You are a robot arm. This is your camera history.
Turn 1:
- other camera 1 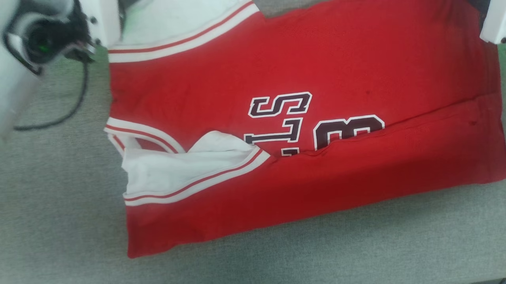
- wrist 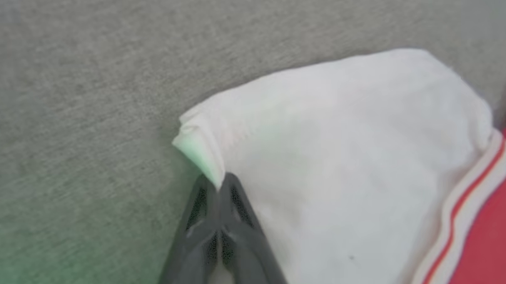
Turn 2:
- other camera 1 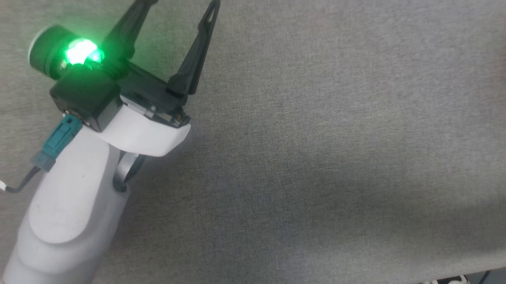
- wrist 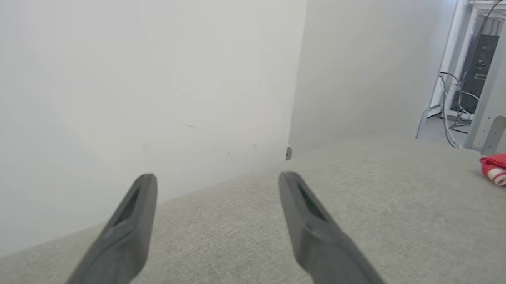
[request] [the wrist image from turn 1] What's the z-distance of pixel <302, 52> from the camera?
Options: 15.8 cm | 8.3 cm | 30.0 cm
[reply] 15.8 cm
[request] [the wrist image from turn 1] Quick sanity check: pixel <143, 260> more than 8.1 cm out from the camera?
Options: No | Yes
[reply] Yes
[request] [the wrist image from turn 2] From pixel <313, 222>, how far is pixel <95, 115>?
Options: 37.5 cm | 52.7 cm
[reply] 37.5 cm
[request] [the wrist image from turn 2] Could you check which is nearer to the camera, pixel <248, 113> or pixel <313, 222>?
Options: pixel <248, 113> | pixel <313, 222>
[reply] pixel <313, 222>
